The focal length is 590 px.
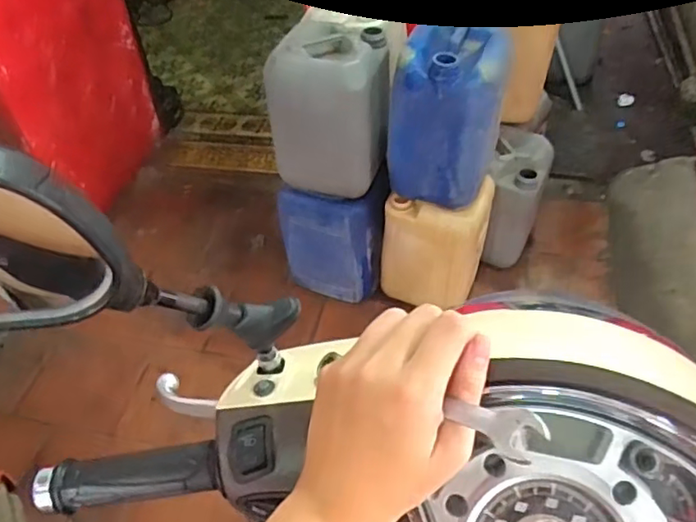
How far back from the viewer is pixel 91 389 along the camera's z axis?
1706 millimetres

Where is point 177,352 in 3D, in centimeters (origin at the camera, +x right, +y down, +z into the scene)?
(-50.6, 27.2, 176.1)

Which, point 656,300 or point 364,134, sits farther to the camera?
point 656,300

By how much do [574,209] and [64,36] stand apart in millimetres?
1780

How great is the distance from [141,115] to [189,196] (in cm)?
44.6

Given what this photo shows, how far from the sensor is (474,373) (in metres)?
0.315

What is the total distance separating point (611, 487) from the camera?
33.5 cm

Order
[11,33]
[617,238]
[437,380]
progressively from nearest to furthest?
[437,380] → [11,33] → [617,238]

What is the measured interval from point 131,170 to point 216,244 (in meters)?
0.611

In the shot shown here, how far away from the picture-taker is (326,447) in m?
0.324

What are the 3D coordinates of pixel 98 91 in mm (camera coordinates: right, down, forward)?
(-883, -601, 2102)

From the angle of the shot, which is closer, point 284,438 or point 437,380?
point 437,380

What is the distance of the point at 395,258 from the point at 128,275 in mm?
1455

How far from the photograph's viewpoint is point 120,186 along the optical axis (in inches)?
91.86

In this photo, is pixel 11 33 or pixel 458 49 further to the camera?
pixel 11 33

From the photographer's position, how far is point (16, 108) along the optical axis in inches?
70.64

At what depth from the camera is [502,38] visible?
141.8 centimetres

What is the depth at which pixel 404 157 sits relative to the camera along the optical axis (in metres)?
1.464

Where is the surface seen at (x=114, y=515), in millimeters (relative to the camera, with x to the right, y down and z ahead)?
(-566, 618, 1437)

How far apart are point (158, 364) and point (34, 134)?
841 mm

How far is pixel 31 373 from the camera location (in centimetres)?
170.2

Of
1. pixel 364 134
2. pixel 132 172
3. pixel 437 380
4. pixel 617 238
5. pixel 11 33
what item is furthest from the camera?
pixel 132 172

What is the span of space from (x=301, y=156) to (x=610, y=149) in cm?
156.1
